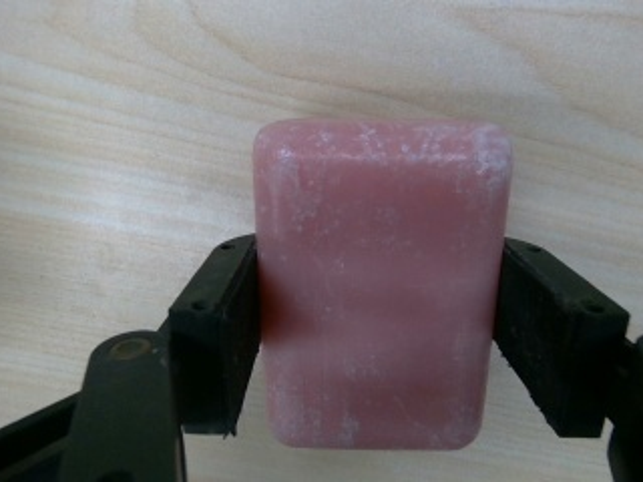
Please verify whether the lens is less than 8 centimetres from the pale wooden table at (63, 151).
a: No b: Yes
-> a
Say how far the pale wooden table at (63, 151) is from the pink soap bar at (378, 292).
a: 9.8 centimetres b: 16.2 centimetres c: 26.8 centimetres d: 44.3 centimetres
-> a
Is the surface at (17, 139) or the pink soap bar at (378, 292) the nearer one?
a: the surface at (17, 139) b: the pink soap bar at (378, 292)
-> b
